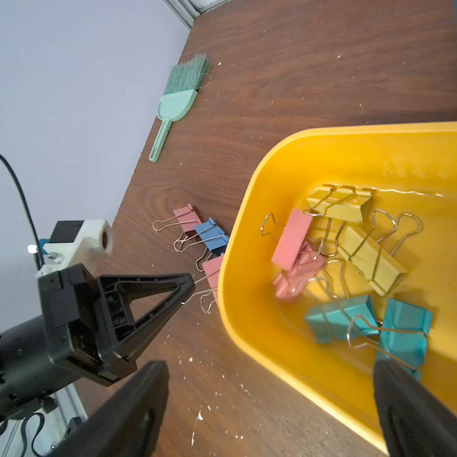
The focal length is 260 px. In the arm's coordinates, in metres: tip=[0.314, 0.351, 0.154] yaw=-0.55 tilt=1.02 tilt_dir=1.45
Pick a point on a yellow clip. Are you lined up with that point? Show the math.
Yellow clip: at (343, 203)
Going straight down, the gripper lands at: (356, 368)
Gap right in the picture ≈ 0.010 m, ignoring height (the point only appears left of the landing spot because of the viewpoint)
Gap up in the picture ≈ 0.120 m
Picture right, in the arm's axes = (cos(yaw), sin(yaw)) = (cos(-0.55), sin(-0.55)) = (0.853, -0.523)
Picture up, in the arm's axes = (-sin(yaw), cos(yaw)) = (0.523, 0.853)
Move = gap right × picture right + gap up × picture up = 0.010 × (0.853, -0.523) + 0.120 × (0.523, 0.853) = (0.071, 0.097) m
New position = tip + move = (0.314, 0.351) + (0.071, 0.097) = (0.385, 0.448) m
Distance to move = √(0.071² + 0.097²) = 0.120 m
Lined up (within 0.02 m)? 0.120 ≥ 0.02, so no
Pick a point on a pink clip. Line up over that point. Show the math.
Pink clip: at (299, 221)
Going straight down, the gripper lands at: (356, 368)
Gap right in the picture ≈ -0.031 m
Gap up in the picture ≈ 0.114 m
Picture right, in the arm's axes = (cos(yaw), sin(yaw)) = (cos(-0.55), sin(-0.55)) = (0.853, -0.523)
Picture up, in the arm's axes = (-sin(yaw), cos(yaw)) = (0.523, 0.853)
Move = gap right × picture right + gap up × picture up = -0.031 × (0.853, -0.523) + 0.114 × (0.523, 0.853) = (0.033, 0.113) m
New position = tip + move = (0.314, 0.351) + (0.033, 0.113) = (0.347, 0.464) m
Distance to move = √(0.033² + 0.113²) = 0.118 m
Lined up before moving (within 0.02 m)? 0.118 ≥ 0.02, so no
